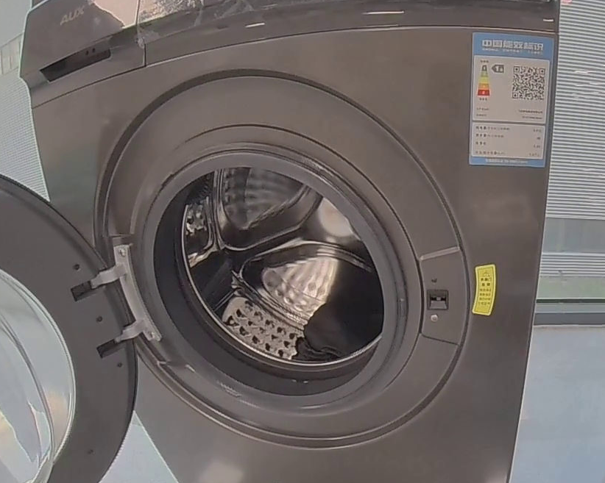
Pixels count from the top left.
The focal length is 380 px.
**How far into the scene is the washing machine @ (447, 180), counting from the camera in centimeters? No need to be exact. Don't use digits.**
Thirty-two centimetres.

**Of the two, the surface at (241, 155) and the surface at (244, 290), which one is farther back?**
The surface at (244, 290).

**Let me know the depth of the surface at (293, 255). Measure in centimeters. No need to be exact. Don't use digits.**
Seventy-six centimetres.

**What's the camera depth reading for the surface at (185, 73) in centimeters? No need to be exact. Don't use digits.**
Thirty-seven centimetres.

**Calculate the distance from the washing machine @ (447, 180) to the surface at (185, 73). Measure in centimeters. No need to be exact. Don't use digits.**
Twenty-seven centimetres.

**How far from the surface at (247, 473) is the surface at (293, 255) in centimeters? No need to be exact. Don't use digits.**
Thirty-nine centimetres.

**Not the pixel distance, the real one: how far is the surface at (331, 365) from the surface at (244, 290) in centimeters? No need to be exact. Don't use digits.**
Thirty-four centimetres.

